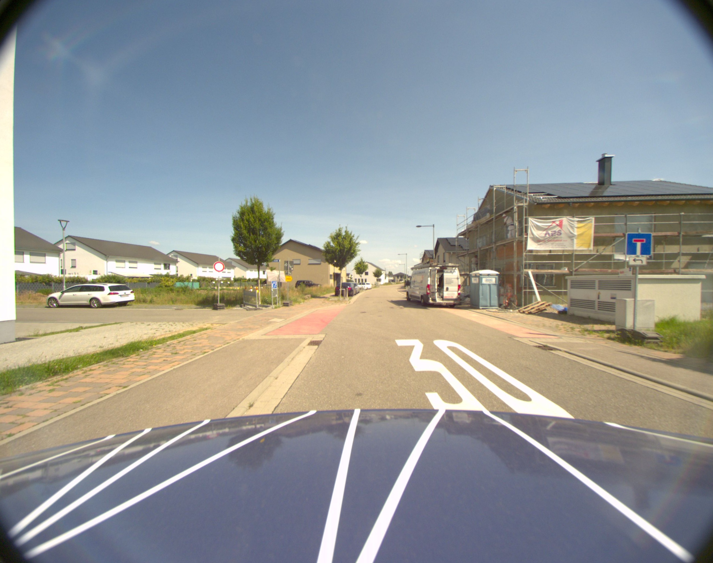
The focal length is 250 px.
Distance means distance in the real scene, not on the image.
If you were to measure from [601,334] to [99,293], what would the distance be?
24157mm

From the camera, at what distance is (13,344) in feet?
21.3

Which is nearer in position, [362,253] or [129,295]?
[129,295]

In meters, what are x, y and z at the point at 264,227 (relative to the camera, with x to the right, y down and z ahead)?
(-5.18, -3.16, 13.91)

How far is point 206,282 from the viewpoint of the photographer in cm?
4630

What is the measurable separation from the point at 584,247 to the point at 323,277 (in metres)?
35.4

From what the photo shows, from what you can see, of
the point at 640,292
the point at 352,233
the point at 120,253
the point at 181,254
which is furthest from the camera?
the point at 181,254

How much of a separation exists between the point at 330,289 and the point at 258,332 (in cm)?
2655

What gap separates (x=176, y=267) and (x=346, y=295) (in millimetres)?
50577

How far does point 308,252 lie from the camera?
145 feet

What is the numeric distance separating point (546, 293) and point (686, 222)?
8976mm

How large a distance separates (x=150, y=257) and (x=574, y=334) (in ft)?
205

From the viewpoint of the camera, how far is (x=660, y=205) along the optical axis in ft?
45.3

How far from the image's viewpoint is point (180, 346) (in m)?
6.53

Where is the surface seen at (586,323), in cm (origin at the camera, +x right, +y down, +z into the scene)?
(898, 154, 982)

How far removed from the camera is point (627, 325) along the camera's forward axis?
7.37 meters

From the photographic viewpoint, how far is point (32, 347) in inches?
254

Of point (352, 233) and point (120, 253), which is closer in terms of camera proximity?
point (352, 233)

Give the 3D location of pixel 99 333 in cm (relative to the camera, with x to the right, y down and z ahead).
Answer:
(-841, 159, 815)

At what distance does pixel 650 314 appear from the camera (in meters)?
7.32

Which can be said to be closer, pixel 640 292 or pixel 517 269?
pixel 640 292

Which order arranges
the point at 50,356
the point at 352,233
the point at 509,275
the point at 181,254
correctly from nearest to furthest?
1. the point at 50,356
2. the point at 509,275
3. the point at 352,233
4. the point at 181,254

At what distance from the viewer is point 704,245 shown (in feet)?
45.5
